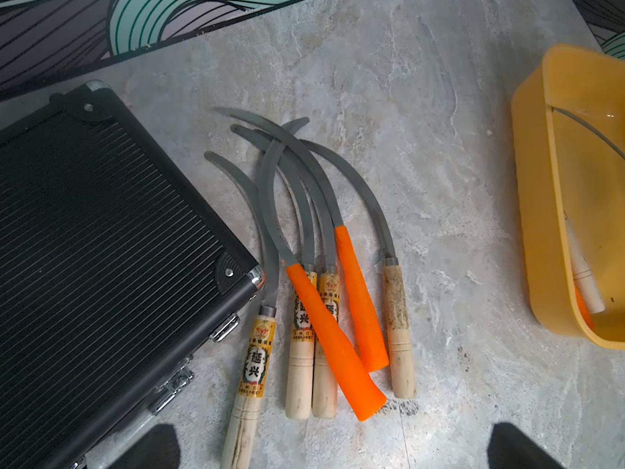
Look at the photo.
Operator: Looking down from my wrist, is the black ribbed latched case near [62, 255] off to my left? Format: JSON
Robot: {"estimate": true}
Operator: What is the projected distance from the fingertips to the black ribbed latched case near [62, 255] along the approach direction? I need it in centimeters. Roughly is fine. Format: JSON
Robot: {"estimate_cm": 14}
